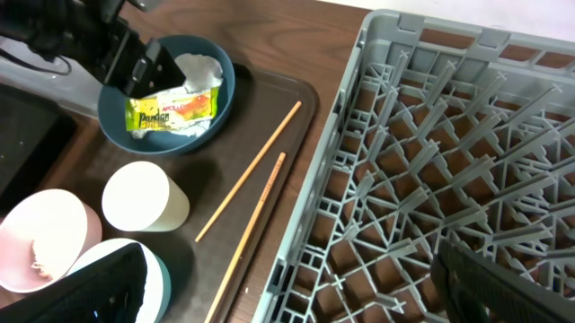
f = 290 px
(1) Is the bowl at x=160, y=143 left or right of the gripper, and by how much, in cm?
Solution: left: 18.6
(2) Determine the axial distance between the fingertips and the bowl at x=160, y=143. (Unit: cm) Leave out the unit.
Solution: 32.7
